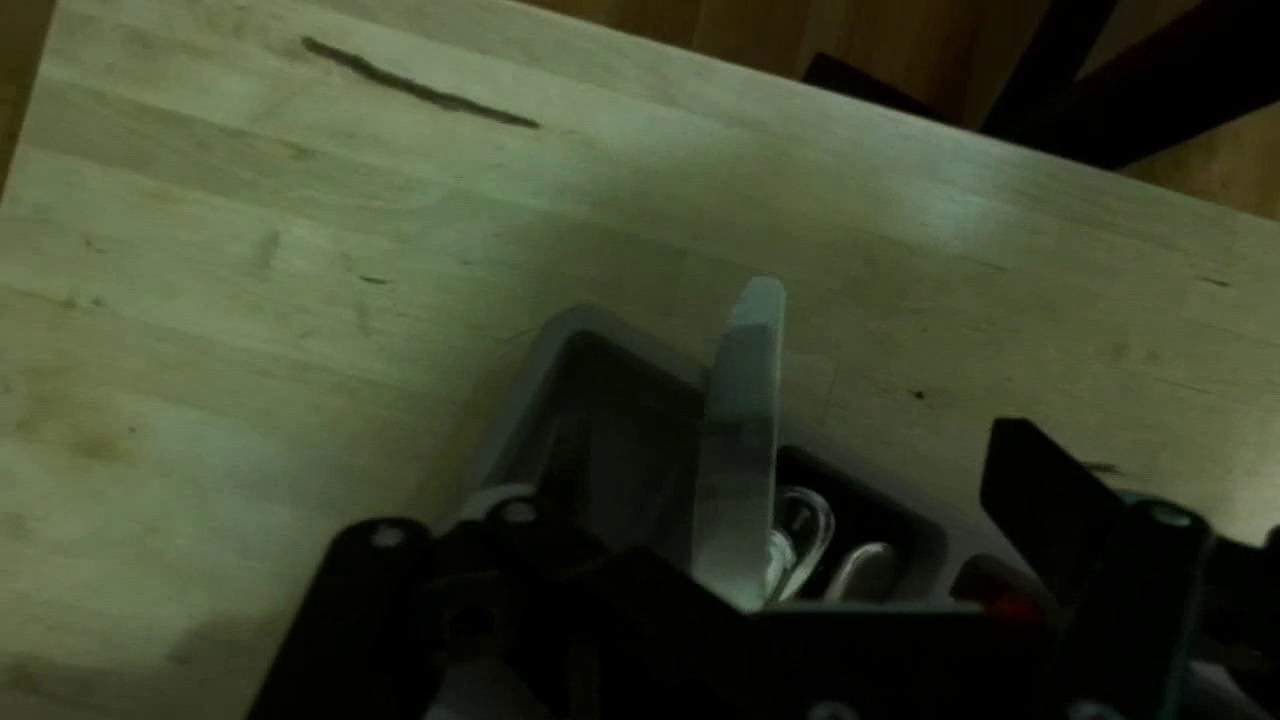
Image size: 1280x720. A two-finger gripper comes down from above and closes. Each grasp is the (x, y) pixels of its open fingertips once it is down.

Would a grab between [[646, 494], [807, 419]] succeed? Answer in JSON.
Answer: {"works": true}

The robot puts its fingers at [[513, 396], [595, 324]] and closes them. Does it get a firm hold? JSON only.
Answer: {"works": false, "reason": "too_narrow"}

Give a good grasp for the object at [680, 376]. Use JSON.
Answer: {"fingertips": [[639, 298], [691, 583]]}

